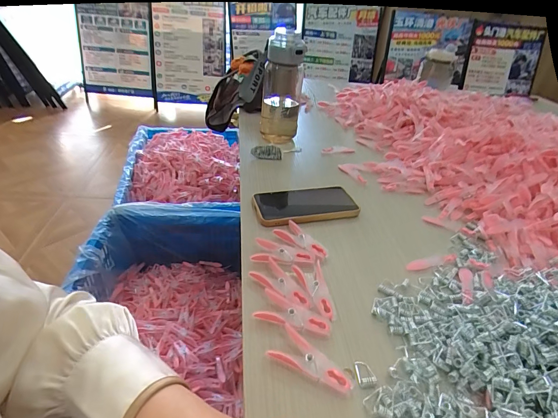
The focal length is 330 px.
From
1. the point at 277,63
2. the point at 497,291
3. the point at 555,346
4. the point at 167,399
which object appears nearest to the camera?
the point at 167,399

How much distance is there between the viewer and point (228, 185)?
3.964 feet

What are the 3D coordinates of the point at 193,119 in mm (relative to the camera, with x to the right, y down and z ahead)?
(-705, -746, 2730)

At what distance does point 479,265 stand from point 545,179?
0.788 ft

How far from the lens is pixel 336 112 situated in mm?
890

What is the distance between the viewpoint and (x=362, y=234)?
0.487 m

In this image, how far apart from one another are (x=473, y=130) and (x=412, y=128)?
0.137 metres

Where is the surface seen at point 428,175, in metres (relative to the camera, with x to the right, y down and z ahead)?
(0.275, -0.062, 0.605)

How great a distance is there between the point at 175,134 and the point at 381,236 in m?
1.098

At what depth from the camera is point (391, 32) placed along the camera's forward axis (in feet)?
7.538

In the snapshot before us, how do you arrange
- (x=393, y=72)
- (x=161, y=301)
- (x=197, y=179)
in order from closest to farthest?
(x=161, y=301)
(x=197, y=179)
(x=393, y=72)

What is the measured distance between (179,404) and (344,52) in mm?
2571

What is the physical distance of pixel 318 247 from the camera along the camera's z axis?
42.4 centimetres

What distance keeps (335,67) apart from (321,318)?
241.2 centimetres

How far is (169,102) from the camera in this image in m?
2.642

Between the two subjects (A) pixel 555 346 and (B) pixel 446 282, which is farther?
(B) pixel 446 282

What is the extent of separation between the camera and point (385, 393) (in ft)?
0.928

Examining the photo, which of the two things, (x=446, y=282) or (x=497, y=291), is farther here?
(x=446, y=282)

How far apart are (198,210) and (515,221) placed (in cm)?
80.2

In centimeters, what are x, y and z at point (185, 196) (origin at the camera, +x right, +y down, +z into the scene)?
(-31.3, -4.0, 109.6)

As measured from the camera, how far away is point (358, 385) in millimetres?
292

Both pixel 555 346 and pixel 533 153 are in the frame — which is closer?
pixel 555 346

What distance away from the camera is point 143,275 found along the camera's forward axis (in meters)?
1.032
